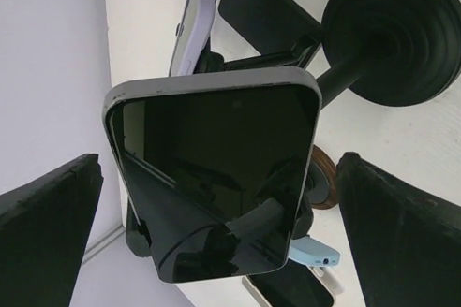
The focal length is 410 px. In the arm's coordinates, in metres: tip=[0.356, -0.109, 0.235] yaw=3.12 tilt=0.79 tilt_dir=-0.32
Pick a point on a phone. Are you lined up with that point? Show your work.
Phone: at (294, 292)
Going straight down, the gripper lands at: (221, 157)
Gap right in the picture ≈ -0.044 m (measured in the arm's xy plane; from this camera angle, the point appears right of the landing spot)
Gap up in the picture ≈ -0.403 m
Picture right, in the arm's axes = (cos(yaw), sin(yaw)) = (cos(3.12), sin(3.12)) = (-1.000, 0.022)
Picture up, in the arm's axes = (-sin(yaw), cos(yaw)) = (-0.022, -1.000)
Move = gap right · picture right + gap up · picture up = -0.044 · (-1.000, 0.022) + (-0.403) · (-0.022, -1.000) = (0.053, 0.402) m
Target = tip + move = (0.356, -0.109) + (0.053, 0.402) = (0.409, 0.293) m
Distance to move = √(0.053² + 0.402²) = 0.405 m
Lined up (within 0.02 m)? 0.405 ≥ 0.02, so no
